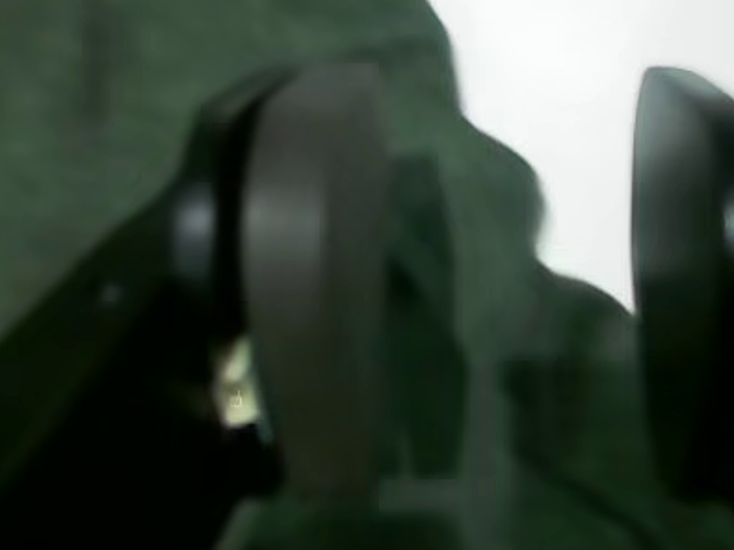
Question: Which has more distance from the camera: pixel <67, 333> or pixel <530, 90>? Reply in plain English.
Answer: Given pixel <530, 90> and pixel <67, 333>, the farther one from the lens is pixel <530, 90>.

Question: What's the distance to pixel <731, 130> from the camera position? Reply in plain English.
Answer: The picture puts pixel <731, 130> at a depth of 8.8 cm.

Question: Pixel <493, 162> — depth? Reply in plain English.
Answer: Pixel <493, 162> is at a depth of 15.2 cm.

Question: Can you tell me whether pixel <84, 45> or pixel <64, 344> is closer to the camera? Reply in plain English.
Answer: Looking at pixel <84, 45> and pixel <64, 344>, what sits nearer the lens is pixel <64, 344>.

